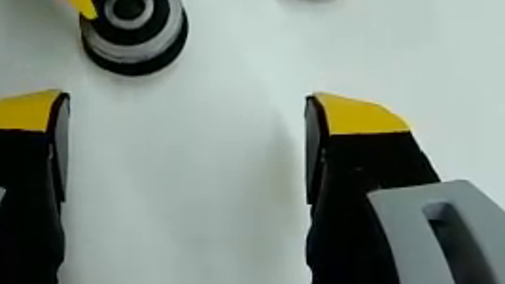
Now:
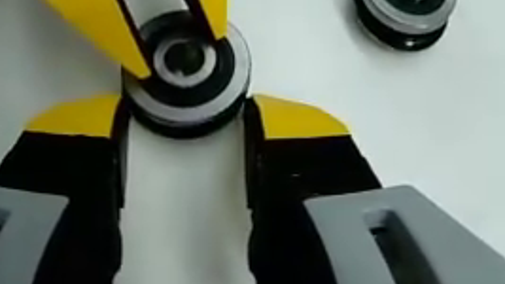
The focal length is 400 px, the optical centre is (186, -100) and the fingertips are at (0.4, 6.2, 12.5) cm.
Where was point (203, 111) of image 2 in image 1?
[144, 49]
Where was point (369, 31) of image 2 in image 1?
out of view
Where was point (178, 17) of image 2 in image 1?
out of view
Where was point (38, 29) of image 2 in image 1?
out of view
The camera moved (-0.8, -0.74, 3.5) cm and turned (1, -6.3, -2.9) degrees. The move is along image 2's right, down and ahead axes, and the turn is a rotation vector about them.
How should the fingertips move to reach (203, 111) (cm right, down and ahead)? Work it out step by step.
In image 1: (144, 49)
Lens distortion: too large to triangulate
Depth by eye ≈ 10.6 cm
Right of the camera ≈ 0.5 cm
Down from the camera ≈ 6.2 cm
From the fingertips = (right, down, depth) − fingertips = (0.5, 6.2, 10.6) − (0.4, 6.2, 12.5) = (0.1, 0.0, -1.9) cm
If I closed now, would that point be between the fingertips? yes
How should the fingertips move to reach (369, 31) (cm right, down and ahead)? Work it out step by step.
In image 1: out of view, so can't triangulate
Depth by eye ≈ 13.4 cm
Right of the camera ≈ 6.9 cm
Down from the camera ≈ 4.9 cm
From the fingertips = (right, down, depth) − fingertips = (6.9, 4.9, 13.4) − (0.4, 6.2, 12.5) = (6.5, -1.3, 0.9) cm
If I closed now, would that point be between the fingertips? no
